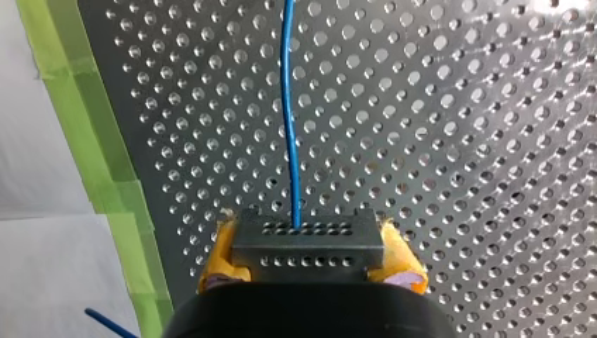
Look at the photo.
(1) Need depth of pixel (x=106, y=193) from the camera. (in inches) Number only.
Solution: 14.5
(2) Straight-line distance, the connector at pixel (x=307, y=244) to the perforated table at pixel (x=438, y=141) (inches)? Number only.
Solution: 9.0
(3) Give me the range from the camera to pixel (x=570, y=133). (in inches) Number only.
Solution: 11.8
(4) closer one? the connector at pixel (x=307, y=244) / the perforated table at pixel (x=438, y=141)
Solution: connector
(5) Depth to pixel (x=441, y=164), please. (in inches) Number only.
Solution: 12.4
(6) What's the spatial distance between pixel (x=570, y=133) and pixel (x=490, y=131) (inches)? Number only.
Solution: 2.2
(7) i need the depth for pixel (x=531, y=233)
(in inches) Number only.
Solution: 12.8
